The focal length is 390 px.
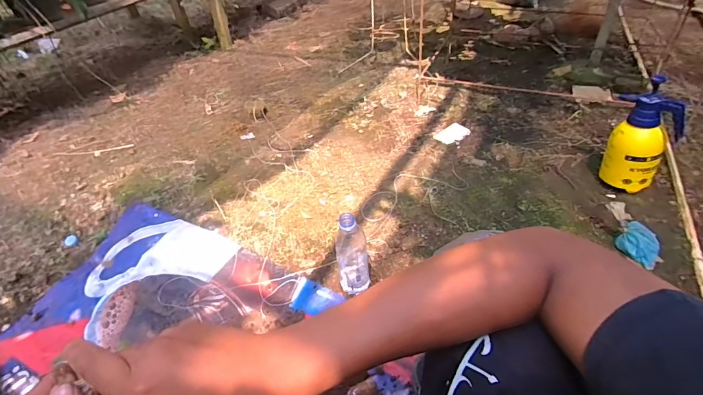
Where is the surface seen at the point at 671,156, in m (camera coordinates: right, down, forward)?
(0.970, -0.124, 1.185)

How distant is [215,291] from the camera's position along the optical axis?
90.4 centimetres

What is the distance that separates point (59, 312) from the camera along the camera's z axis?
955mm

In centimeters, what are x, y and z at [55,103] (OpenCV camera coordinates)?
(-152.1, -48.6, 200.9)

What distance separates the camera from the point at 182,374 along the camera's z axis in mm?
252

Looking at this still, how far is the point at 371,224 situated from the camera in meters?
1.051

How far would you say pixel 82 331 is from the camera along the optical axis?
0.899m

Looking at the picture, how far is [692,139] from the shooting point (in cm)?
125.8

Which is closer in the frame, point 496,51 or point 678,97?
point 678,97

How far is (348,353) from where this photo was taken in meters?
0.290

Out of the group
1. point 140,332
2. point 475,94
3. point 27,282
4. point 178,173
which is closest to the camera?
point 140,332

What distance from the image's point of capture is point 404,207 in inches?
43.17

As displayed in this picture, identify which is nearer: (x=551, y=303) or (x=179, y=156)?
(x=551, y=303)

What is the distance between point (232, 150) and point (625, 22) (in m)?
2.220

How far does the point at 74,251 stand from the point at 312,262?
28.01 inches

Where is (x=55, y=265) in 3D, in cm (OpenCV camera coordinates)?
(-81.9, 18.7, 108.2)

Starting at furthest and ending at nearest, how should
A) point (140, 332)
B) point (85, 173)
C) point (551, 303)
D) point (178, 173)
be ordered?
point (85, 173) > point (178, 173) > point (140, 332) > point (551, 303)

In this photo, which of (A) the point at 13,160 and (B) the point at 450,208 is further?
(A) the point at 13,160

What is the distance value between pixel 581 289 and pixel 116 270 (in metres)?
1.071

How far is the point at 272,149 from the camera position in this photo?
135.8cm

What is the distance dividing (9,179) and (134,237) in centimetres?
78.0

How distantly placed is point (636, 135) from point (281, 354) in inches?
45.63

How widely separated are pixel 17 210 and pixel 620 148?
6.177 feet
